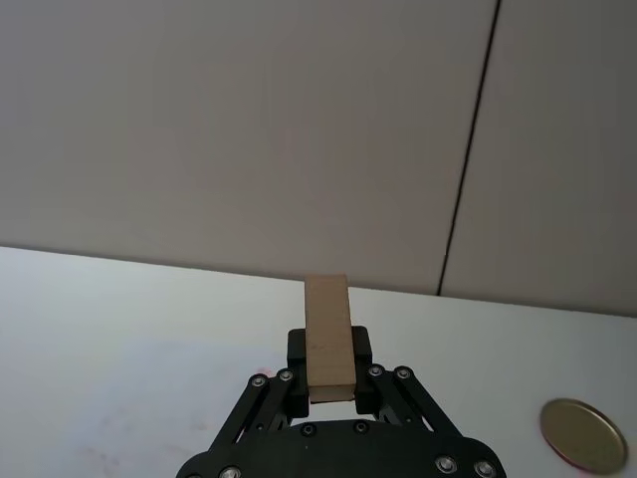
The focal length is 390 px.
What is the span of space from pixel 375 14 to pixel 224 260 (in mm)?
346

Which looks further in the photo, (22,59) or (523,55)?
(22,59)

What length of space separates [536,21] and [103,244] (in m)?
0.58

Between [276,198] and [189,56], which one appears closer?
[189,56]

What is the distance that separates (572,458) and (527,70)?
13.15 inches

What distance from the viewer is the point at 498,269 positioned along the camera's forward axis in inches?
17.99

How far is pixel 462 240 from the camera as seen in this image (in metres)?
0.44

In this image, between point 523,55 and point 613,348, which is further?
point 613,348

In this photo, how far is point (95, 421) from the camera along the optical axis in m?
0.36

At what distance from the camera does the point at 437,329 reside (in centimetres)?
44.8

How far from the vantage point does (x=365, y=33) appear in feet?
1.12

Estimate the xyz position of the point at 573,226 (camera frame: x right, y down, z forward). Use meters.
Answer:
(0.269, -0.013, 0.407)

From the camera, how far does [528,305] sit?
18.82 inches

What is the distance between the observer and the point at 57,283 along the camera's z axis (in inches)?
20.51

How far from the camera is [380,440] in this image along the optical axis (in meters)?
0.11

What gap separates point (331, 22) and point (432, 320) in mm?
331

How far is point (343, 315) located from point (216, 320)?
0.33m

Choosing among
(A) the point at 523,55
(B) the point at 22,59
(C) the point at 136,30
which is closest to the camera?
(A) the point at 523,55

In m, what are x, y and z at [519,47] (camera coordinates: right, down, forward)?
(0.170, -0.161, 0.326)

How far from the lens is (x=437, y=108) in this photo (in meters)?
0.37

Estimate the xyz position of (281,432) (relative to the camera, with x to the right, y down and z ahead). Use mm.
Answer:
(-10, 56, 113)

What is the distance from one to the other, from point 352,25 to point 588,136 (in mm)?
237

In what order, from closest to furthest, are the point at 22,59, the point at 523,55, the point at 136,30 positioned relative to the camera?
the point at 523,55, the point at 136,30, the point at 22,59
